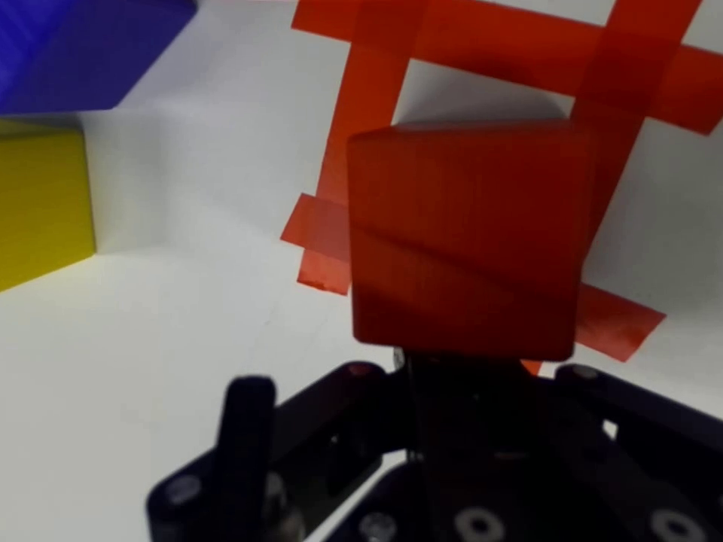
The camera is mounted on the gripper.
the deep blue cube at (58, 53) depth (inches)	5
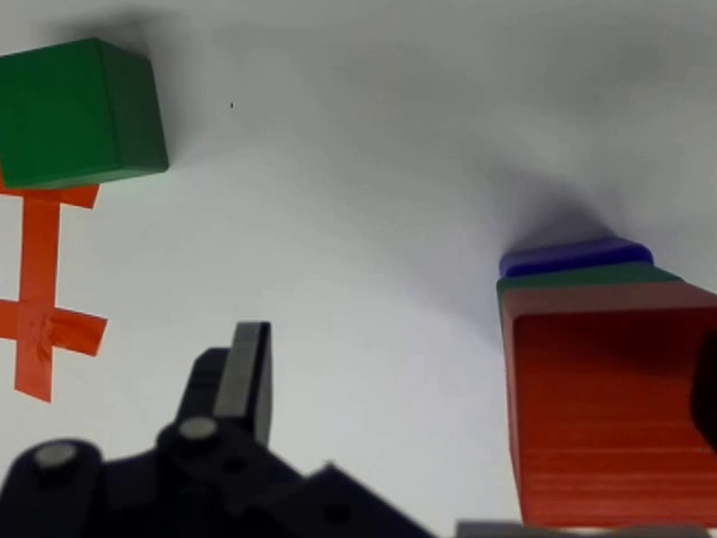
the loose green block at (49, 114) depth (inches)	11
